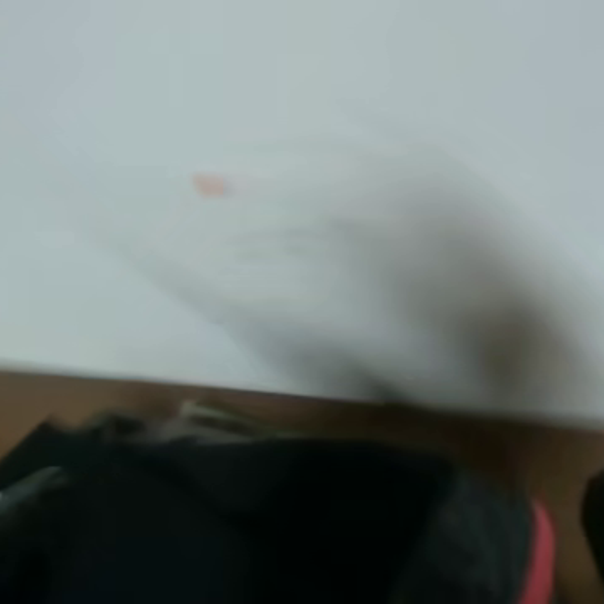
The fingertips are 0.208 metres off the work surface.
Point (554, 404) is 0.023 metres above the work surface.
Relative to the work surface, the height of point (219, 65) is 0.217 metres.
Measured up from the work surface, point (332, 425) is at 0.000 metres.
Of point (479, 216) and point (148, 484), point (479, 216) is higher.
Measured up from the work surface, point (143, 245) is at 0.123 metres.
